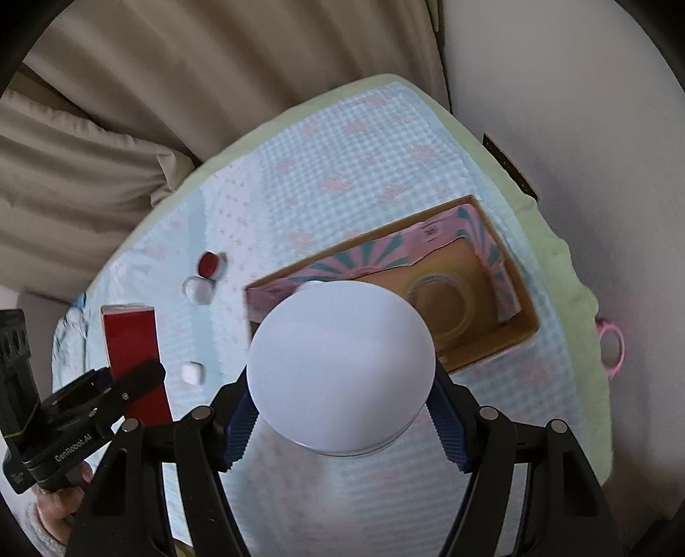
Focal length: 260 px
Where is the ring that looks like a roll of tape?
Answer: It is inside the open cardboard box.
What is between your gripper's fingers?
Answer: A smooth white object with a round top is between my gripper's fingers.
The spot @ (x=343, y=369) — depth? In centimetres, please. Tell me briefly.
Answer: Roughly 8.5 centimetres from the viewpoint.
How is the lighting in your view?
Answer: The lighting is soft and rather dim, but the main objects can still be seen.
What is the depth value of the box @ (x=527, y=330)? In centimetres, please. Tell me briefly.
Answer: 21.6 centimetres or so.
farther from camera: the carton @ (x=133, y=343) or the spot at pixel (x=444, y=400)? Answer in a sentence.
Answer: It's the carton @ (x=133, y=343).
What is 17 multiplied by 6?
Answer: 102
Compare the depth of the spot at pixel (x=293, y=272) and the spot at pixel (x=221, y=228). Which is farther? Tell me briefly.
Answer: The spot at pixel (x=221, y=228), I'd say.
